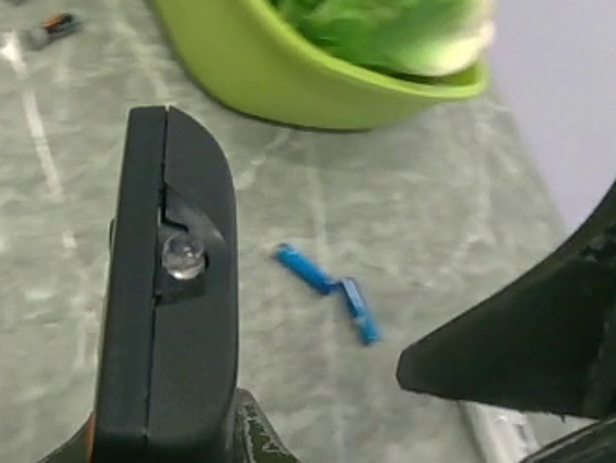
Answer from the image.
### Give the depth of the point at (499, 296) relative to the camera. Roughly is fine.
approximately 25 centimeters

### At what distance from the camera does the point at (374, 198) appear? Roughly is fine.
approximately 55 centimeters

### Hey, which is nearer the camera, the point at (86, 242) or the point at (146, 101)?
the point at (86, 242)

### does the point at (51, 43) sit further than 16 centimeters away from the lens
yes

